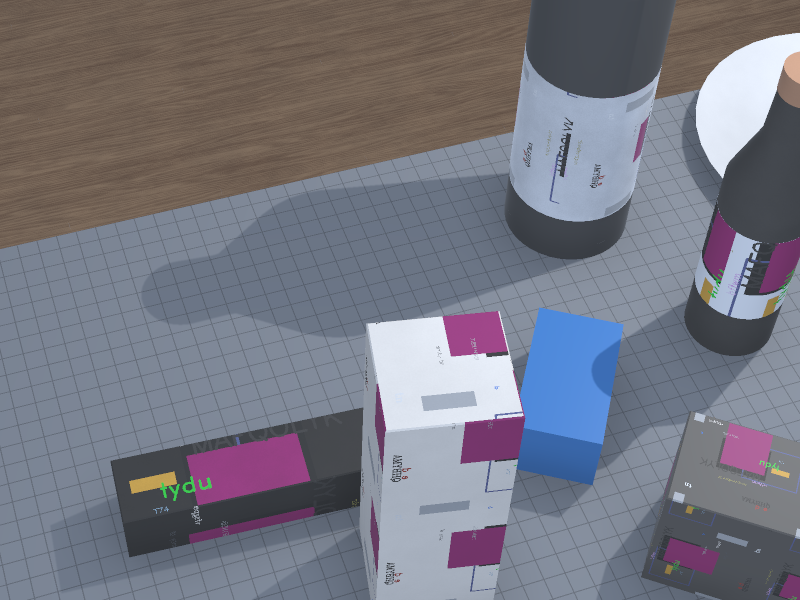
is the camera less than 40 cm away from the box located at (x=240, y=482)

No

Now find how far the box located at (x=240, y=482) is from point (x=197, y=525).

3.7 cm

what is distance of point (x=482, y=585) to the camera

88.1 cm

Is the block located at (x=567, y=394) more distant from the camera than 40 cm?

Yes

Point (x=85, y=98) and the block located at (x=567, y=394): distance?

156.7 cm

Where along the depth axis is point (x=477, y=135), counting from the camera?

234.4 cm

